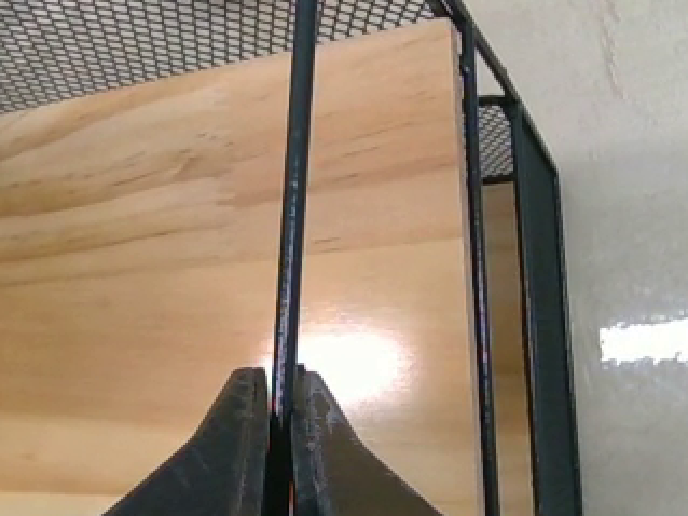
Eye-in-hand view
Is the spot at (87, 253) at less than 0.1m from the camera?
no

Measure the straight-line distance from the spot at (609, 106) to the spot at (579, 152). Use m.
0.02m

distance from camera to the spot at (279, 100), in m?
0.22m

